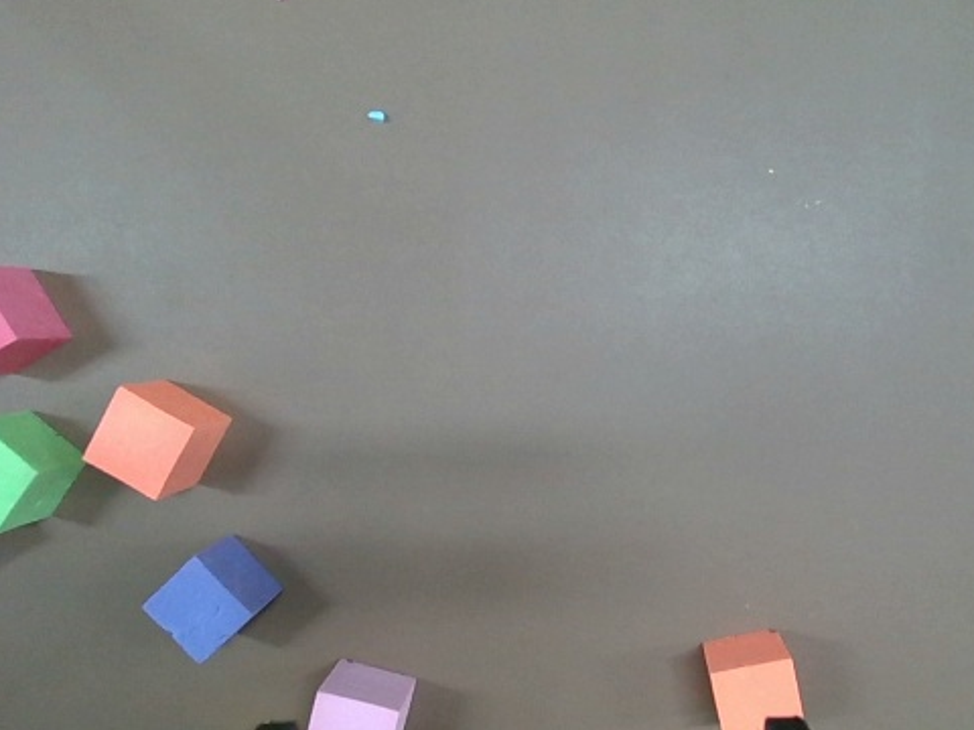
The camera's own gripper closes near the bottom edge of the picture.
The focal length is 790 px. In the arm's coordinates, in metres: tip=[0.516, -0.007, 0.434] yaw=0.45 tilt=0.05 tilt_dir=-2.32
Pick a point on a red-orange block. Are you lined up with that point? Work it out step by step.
Red-orange block: at (751, 668)
Going straight down, the gripper lands at: (595, 444)
Gap right in the image ≈ 0.112 m
Gap up in the image ≈ -0.156 m
Image right, in the arm's axes = (cos(yaw), sin(yaw)) = (cos(0.45), sin(0.45)) = (0.900, 0.435)
Image up, in the arm's axes = (-sin(yaw), cos(yaw)) = (-0.435, 0.900)
Move = gap right × image right + gap up × image up = 0.112 × (0.900, 0.435) + (-0.156) × (-0.435, 0.900) = (0.169, -0.092) m
Goal = tip + move = (0.516, -0.007) + (0.169, -0.092) = (0.685, -0.099) m
Length of the move = √(0.169² + (-0.092)²) = 0.192 m
Lined up (within 0.02 m)? 0.192 ≥ 0.02, so no
